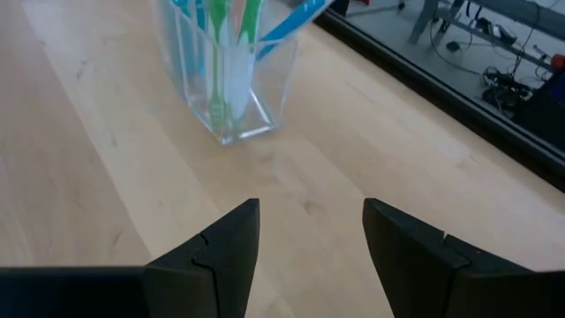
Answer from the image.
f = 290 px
From this vantage point, how far off is the surface at x=94, y=209? No need to be exact. Reply in plain English.
168 millimeters, roughly.
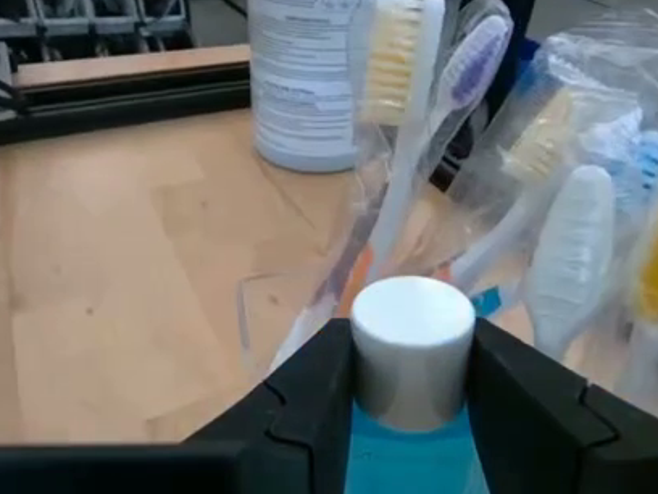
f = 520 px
From this vantage point, how far off is the surface at x=486, y=385? No need to be exact. Reply in plain English.
85 millimeters, roughly.
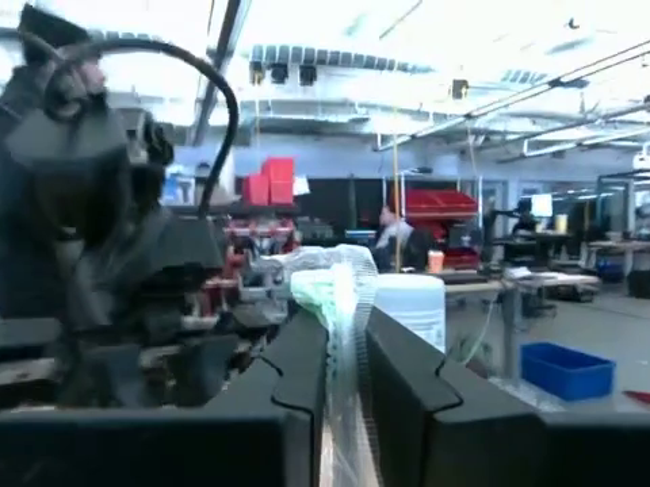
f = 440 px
From this vantage point, how far off is the surface at x=641, y=286? No need to be exact. Reply in plain English.
5104 millimeters, roughly.
